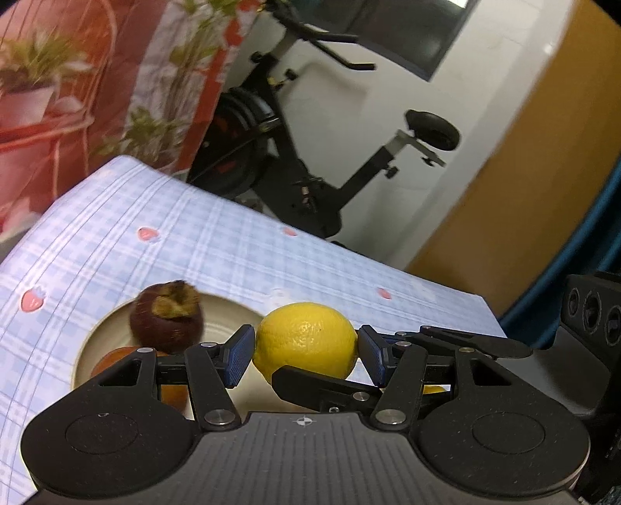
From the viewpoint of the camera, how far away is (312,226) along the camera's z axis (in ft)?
3.72

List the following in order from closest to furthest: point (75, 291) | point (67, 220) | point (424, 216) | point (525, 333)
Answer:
point (75, 291) → point (67, 220) → point (525, 333) → point (424, 216)

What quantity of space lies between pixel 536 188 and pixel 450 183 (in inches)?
25.20

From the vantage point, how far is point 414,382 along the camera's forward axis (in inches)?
2.93

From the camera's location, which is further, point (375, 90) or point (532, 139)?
point (375, 90)

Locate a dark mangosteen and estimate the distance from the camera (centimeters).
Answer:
(167,319), 17.3 centimeters

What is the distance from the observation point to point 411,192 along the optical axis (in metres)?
1.24

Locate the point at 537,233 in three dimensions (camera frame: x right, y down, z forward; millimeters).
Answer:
(603, -74, 564)

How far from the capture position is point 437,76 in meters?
0.95

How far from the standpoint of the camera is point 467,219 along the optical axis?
629 mm

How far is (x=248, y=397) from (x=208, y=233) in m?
0.22

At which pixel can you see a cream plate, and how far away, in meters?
[87,350], 0.148 meters

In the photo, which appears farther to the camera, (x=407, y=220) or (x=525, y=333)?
(x=407, y=220)

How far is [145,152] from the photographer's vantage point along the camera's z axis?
2.554 feet

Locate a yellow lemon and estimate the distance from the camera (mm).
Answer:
(307, 338), 134 mm

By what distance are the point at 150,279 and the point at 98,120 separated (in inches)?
24.55

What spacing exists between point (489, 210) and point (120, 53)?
99.5 cm

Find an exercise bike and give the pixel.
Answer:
(291, 155)

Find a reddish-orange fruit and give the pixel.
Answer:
(117, 356)

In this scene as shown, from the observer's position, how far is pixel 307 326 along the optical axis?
0.14 m

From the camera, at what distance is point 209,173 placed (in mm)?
1172

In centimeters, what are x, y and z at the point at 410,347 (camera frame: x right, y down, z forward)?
(4.1, 3.3, 10.2)
